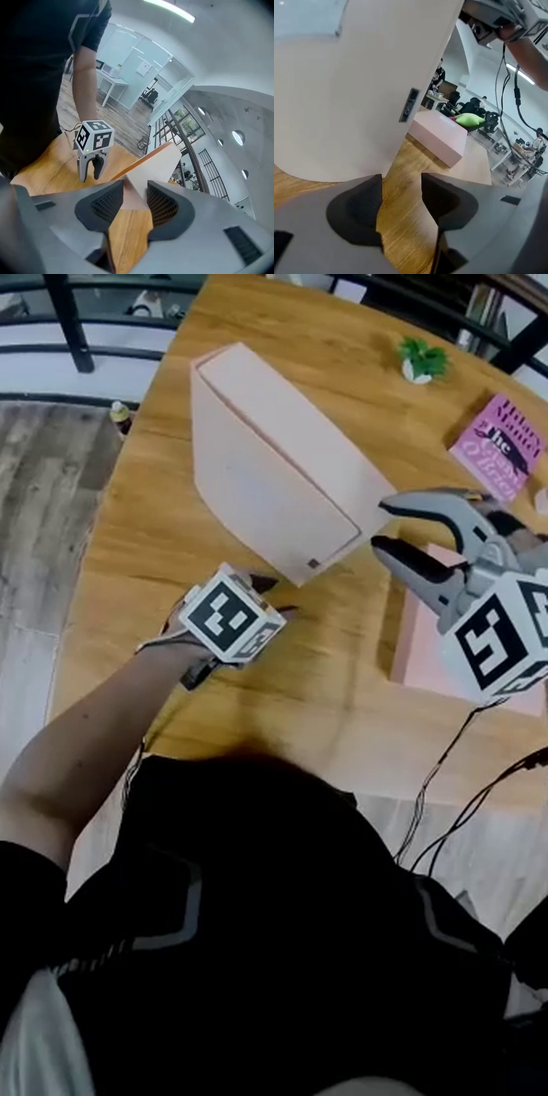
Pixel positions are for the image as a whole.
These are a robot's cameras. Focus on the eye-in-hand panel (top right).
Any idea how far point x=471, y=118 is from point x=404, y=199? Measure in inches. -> 40.1 in.
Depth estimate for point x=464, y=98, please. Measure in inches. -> 168.3 in.
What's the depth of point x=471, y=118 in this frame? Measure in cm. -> 89.8 cm.
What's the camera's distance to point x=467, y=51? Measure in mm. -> 1885 mm.
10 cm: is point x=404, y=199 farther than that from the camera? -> Yes.
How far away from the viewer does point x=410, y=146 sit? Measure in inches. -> 11.7 in.
